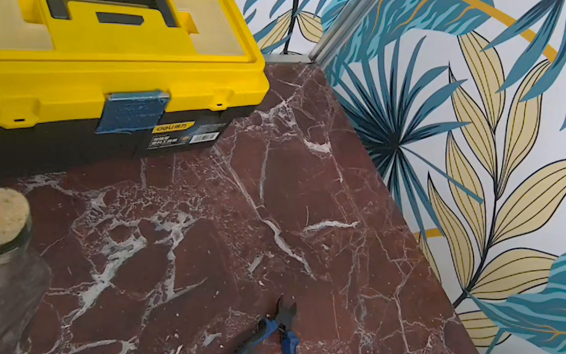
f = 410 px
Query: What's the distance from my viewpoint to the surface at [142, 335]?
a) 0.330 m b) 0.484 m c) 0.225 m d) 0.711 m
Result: b)
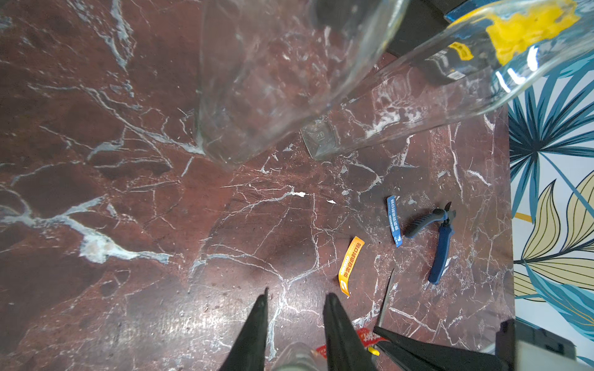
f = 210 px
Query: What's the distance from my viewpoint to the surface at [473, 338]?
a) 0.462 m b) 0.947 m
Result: a)
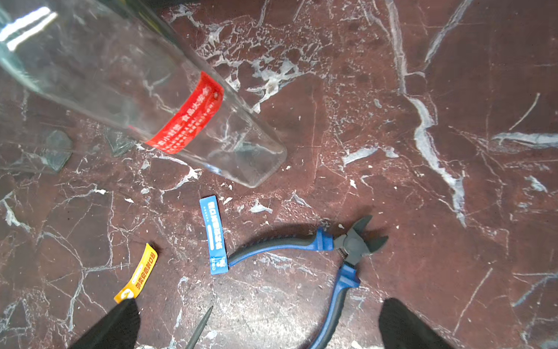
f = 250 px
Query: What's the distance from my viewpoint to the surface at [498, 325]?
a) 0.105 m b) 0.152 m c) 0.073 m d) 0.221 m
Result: d)
